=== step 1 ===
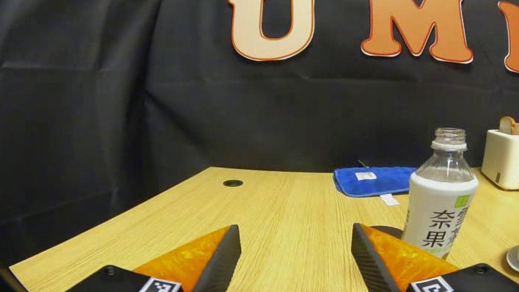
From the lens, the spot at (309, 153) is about 690 mm away.
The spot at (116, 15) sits 612 mm from the camera.
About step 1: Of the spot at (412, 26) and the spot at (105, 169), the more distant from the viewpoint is the spot at (105, 169).
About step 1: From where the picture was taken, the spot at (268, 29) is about 646 mm away.
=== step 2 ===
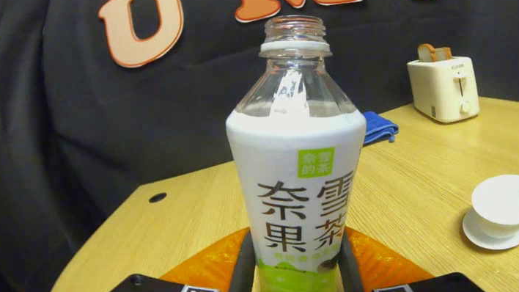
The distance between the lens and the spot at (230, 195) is 444 mm.
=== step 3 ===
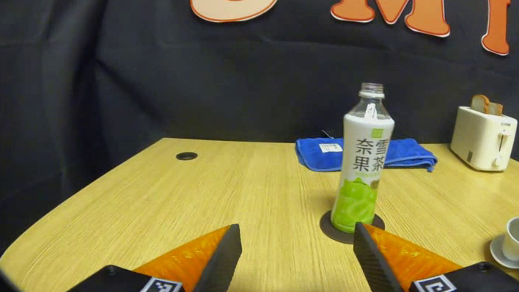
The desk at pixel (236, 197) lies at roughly 410 mm from the camera.
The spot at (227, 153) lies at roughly 620 mm from the camera.
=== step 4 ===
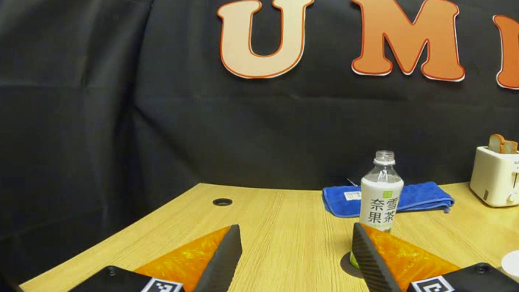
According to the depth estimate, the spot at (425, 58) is 549 mm from the camera.
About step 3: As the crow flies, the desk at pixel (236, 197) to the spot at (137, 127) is 508 mm.
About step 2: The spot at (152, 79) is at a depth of 590 mm.
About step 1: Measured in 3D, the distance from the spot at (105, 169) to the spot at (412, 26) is 1120 mm.
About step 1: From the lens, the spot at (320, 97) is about 643 mm away.
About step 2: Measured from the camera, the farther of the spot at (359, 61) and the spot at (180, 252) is the spot at (359, 61).
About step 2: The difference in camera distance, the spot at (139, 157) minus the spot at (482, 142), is 379 mm.
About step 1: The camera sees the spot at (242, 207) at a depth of 460 mm.
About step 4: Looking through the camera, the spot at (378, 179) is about 279 mm away.
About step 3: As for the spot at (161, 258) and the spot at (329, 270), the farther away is the spot at (329, 270).
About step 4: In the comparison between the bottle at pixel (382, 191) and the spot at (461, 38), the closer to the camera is the bottle at pixel (382, 191).
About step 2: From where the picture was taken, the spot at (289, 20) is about 80 mm away.
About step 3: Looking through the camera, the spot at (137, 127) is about 715 mm away.
